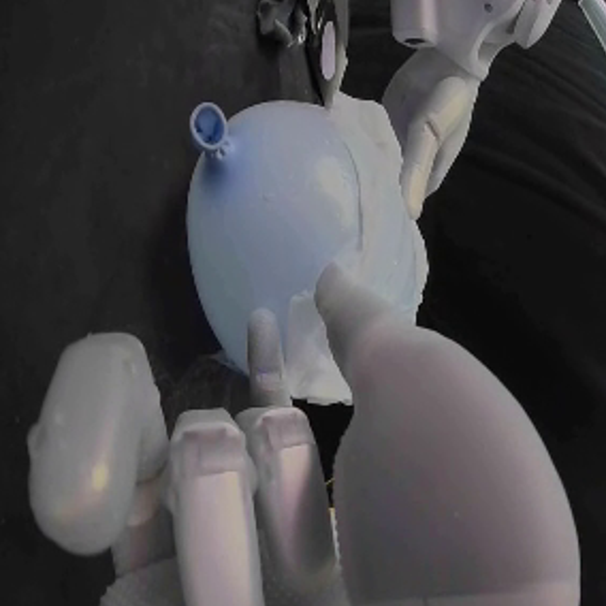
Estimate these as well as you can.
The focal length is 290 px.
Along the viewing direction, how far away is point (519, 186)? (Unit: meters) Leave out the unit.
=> 0.831
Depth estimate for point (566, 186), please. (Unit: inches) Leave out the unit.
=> 32.2
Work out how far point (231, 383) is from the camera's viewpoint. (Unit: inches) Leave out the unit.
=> 11.3
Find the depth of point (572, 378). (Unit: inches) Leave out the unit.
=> 25.9
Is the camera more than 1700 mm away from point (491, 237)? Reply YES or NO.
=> NO
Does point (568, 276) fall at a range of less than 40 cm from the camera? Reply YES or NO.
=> NO
